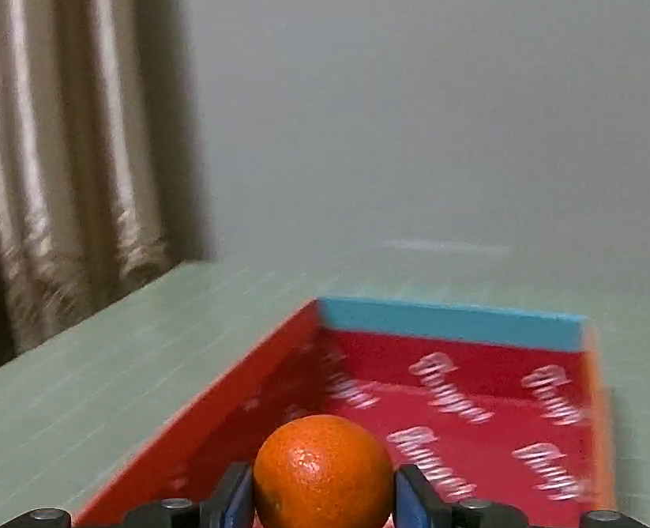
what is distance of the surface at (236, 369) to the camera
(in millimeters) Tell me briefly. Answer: 284 millimetres from the camera.
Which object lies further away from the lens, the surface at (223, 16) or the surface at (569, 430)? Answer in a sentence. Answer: The surface at (223, 16), it's more distant.
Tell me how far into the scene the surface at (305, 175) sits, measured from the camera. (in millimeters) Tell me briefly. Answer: 676 millimetres, roughly.
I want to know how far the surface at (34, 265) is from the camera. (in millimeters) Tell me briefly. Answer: About 661 millimetres from the camera.
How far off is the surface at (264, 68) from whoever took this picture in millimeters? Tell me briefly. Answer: Estimated at 662 millimetres.
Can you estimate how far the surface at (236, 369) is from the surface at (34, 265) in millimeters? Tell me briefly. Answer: Best guess: 491 millimetres.
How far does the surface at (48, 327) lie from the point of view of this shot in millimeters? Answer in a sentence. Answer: The surface at (48, 327) sits about 673 millimetres away.
